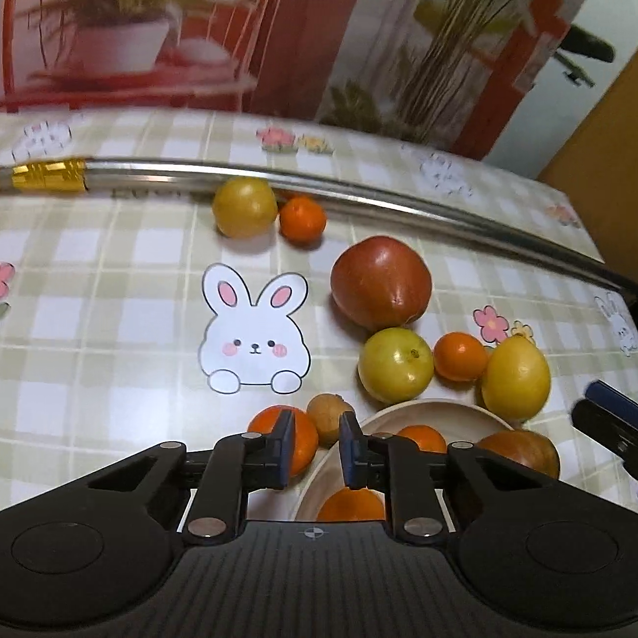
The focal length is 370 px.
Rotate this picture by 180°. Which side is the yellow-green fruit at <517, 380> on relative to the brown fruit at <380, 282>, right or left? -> left
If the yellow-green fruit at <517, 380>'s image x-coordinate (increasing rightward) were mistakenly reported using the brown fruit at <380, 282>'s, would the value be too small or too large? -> too small
